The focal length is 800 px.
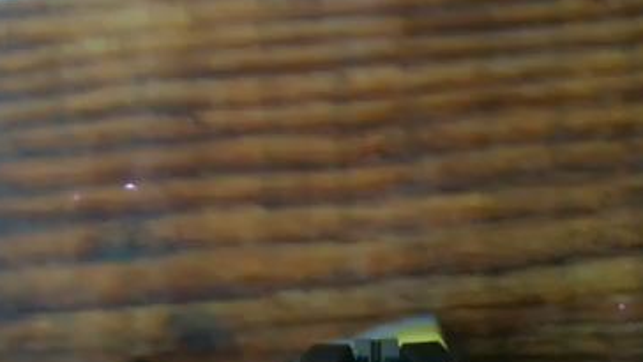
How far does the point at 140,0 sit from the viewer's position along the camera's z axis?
0.459 m

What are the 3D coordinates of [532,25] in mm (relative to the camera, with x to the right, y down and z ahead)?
(117, -86, 430)

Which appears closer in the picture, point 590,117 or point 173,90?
point 590,117

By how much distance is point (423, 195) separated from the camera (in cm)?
43.6

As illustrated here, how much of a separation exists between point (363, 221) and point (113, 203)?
13.9cm

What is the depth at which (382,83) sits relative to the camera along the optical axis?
44.0 cm

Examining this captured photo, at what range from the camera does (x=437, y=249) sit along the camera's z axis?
43.5 cm

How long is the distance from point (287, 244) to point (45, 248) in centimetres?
13.5

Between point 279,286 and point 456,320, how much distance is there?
0.322ft

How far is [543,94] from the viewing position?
1.406 ft

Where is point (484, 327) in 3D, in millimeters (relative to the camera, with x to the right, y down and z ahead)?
(88, 79, 430)

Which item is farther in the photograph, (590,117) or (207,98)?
(207,98)

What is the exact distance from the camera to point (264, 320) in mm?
446

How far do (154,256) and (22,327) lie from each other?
0.082 metres

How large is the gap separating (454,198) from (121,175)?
0.611ft

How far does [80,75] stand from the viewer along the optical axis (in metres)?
0.462

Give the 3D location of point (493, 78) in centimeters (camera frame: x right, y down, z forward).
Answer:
(9.5, -5.7, 43.2)

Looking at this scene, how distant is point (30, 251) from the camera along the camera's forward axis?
464 mm

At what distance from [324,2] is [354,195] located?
0.110 metres

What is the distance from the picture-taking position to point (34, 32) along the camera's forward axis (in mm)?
466
